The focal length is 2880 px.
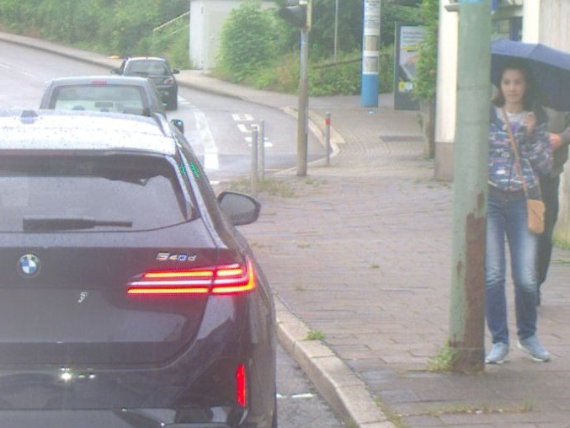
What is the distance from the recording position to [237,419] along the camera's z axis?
9.82 m

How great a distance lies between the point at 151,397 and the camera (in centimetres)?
976

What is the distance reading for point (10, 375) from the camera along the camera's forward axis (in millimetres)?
9681

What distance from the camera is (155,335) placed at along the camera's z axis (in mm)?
9768

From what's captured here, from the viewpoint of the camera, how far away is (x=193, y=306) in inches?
387

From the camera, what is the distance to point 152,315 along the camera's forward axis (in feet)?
32.0

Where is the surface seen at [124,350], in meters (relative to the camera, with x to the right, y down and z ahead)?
(-0.54, 0.46, 9.70)

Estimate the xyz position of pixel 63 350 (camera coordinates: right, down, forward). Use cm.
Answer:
(-74, 46, 966)

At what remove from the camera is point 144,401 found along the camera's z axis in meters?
9.67

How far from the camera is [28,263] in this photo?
9.72 meters

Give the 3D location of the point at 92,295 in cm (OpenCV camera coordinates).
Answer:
(-65, 27, 970)

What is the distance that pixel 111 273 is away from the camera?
972 cm
